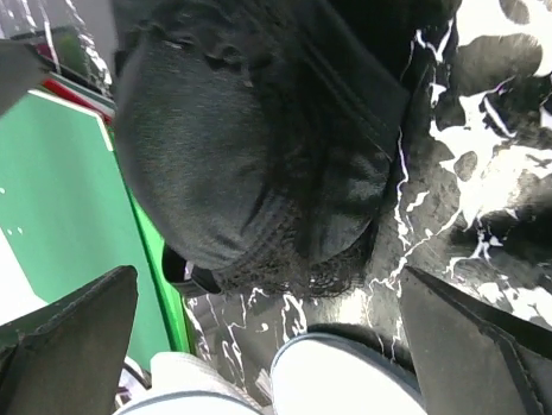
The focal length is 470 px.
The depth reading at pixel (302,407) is 0.260 m.
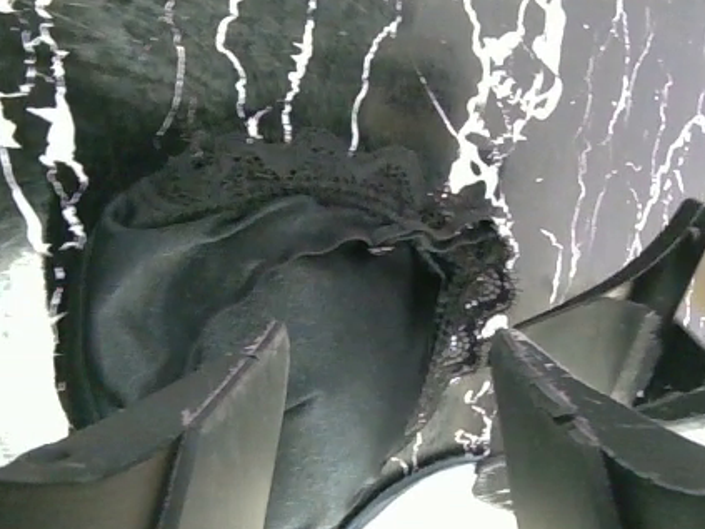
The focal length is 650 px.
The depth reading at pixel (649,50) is 0.314 m.
